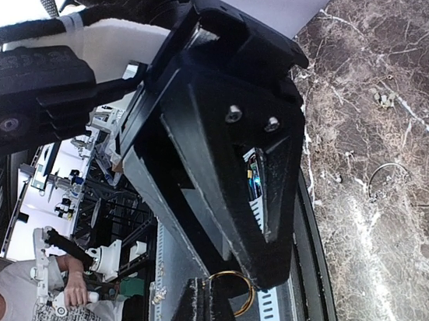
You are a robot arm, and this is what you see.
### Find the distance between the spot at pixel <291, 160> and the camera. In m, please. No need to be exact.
0.11 m

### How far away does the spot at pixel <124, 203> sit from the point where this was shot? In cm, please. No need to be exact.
289 cm

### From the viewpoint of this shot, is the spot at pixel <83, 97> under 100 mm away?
yep

